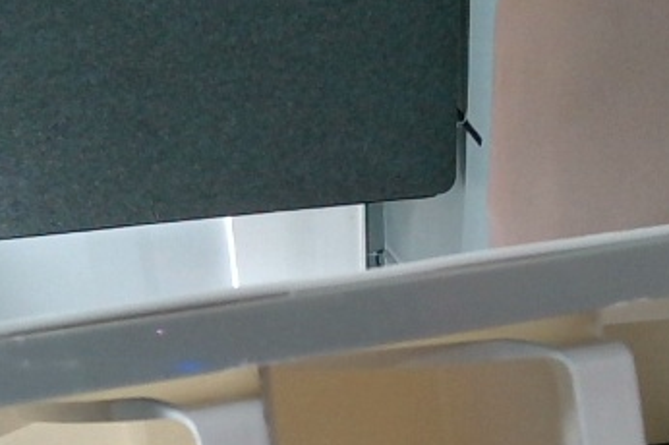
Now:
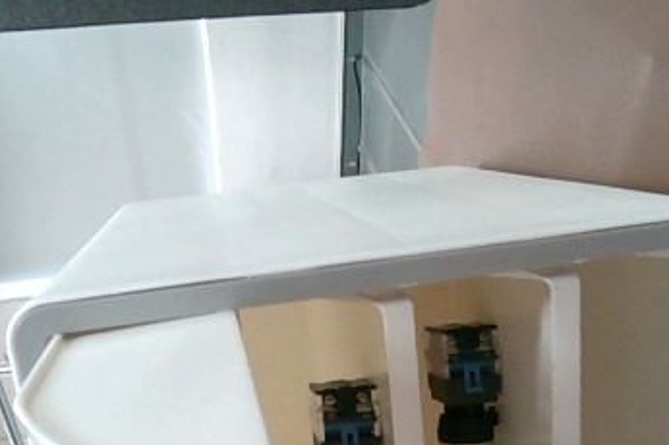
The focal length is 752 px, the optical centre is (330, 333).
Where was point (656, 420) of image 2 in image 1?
out of view
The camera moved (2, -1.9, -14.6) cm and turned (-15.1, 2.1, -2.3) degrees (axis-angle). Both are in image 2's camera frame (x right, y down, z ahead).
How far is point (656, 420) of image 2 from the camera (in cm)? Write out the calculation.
In image 1: out of view, so can't triangulate
Depth ≈ 35.6 cm
